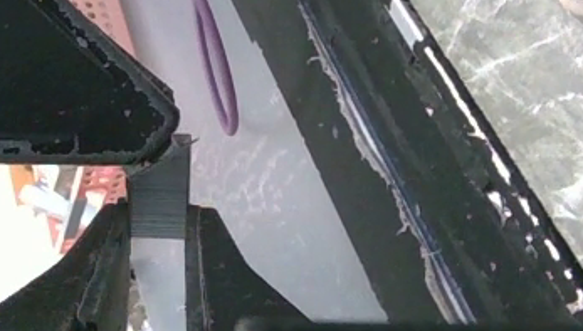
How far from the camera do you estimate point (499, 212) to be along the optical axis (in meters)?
0.334

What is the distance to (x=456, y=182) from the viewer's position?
0.355 meters

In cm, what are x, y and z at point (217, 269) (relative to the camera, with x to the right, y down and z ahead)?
(-1.1, 1.5, 10.2)

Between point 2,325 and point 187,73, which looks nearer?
point 2,325

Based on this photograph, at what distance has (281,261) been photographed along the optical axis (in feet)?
1.644

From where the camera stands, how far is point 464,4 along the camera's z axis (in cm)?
34.0

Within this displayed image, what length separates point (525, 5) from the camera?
312 mm

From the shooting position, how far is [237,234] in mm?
554

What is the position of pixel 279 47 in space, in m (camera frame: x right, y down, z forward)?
(-0.009, -0.076, 0.473)

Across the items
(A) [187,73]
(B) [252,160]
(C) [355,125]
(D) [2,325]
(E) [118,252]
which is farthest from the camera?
(A) [187,73]

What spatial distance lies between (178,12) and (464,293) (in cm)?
37.7

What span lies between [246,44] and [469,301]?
9.81 inches

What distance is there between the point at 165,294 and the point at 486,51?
1.517 ft

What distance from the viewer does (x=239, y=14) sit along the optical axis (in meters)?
0.521

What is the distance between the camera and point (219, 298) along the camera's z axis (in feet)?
0.301

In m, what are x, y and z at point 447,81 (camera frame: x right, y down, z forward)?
(0.072, -0.040, 0.354)

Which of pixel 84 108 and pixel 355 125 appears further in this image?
pixel 355 125

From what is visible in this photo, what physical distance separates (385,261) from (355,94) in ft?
0.301

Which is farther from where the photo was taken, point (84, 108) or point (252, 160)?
point (252, 160)

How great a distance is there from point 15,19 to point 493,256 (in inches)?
10.58

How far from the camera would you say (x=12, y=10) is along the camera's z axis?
0.113 meters

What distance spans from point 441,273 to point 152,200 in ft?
0.812

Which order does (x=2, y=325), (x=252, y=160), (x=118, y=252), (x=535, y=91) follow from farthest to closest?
(x=252, y=160) > (x=535, y=91) > (x=118, y=252) > (x=2, y=325)
